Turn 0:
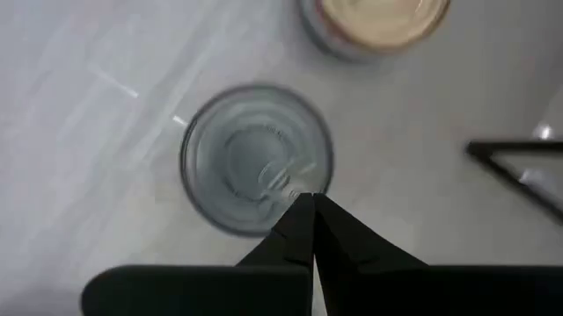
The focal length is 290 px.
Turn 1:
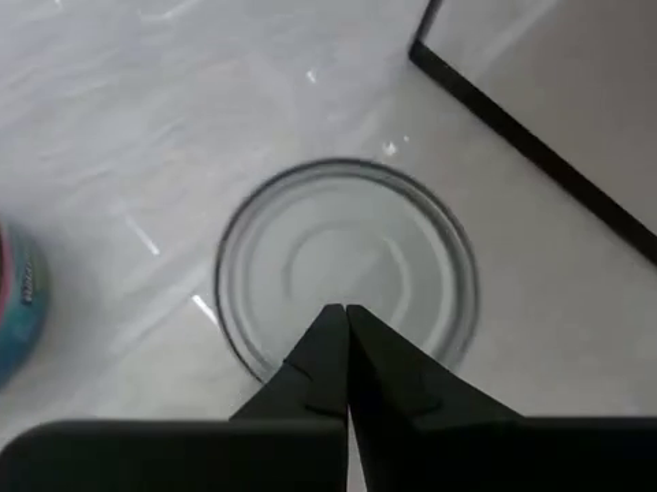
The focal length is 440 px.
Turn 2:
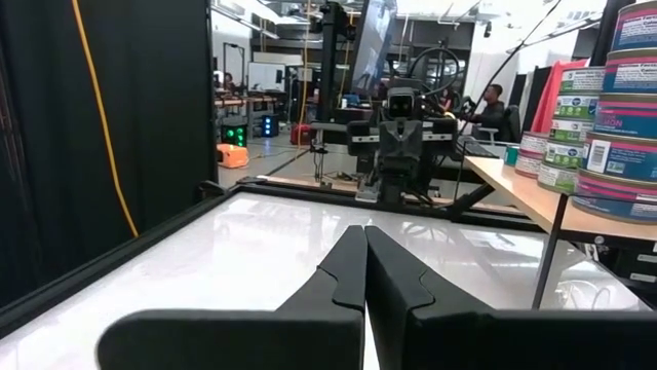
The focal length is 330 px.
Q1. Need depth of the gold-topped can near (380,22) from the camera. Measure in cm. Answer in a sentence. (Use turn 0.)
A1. The gold-topped can near (380,22) lies at roughly 15.5 centimetres from the camera.

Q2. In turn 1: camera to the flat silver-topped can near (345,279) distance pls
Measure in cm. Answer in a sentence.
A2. The camera is separated from the flat silver-topped can near (345,279) by 17.7 centimetres.

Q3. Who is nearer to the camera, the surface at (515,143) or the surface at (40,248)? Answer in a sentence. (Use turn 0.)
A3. Comparing the surface at (515,143) with the surface at (40,248), the nearer to the camera is the surface at (40,248).

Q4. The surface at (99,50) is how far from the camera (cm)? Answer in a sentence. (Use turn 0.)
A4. The picture puts the surface at (99,50) at a depth of 16.7 centimetres.

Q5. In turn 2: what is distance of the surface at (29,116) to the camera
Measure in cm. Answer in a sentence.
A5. The picture puts the surface at (29,116) at a depth of 124.8 centimetres.

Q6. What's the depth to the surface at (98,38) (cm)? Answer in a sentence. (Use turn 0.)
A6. Along the camera's viewing axis, the surface at (98,38) is 16.6 centimetres out.

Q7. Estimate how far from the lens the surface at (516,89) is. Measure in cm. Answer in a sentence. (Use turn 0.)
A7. The range from the camera to the surface at (516,89) is 23.2 centimetres.

